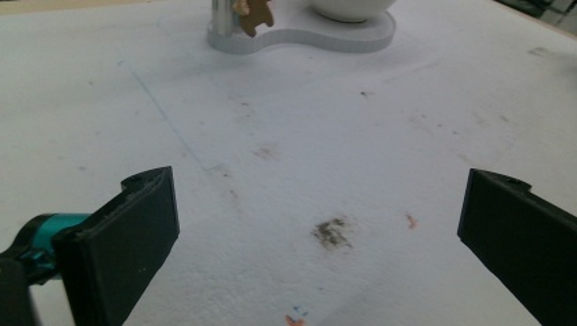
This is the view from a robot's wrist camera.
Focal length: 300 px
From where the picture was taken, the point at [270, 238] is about 168mm away.
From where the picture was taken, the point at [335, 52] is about 328mm away.
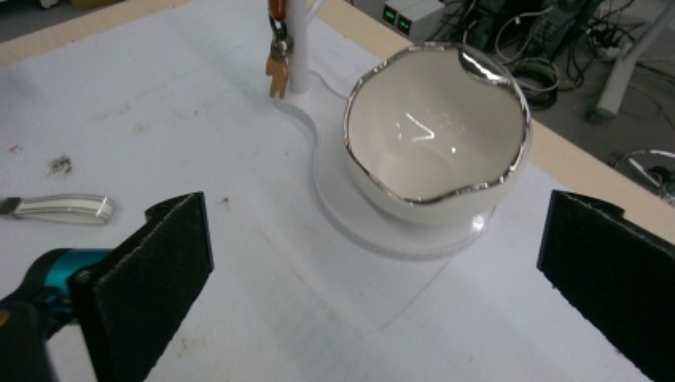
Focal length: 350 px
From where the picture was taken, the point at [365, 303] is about 256mm away.
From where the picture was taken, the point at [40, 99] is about 354mm away.
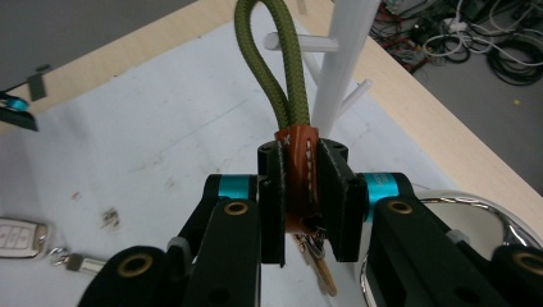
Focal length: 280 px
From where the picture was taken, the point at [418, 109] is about 368mm away.
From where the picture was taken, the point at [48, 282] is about 281mm away.
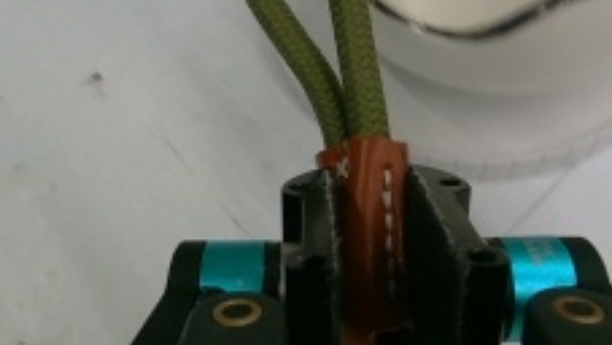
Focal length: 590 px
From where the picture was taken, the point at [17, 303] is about 216mm away.
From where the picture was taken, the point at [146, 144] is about 238mm away.
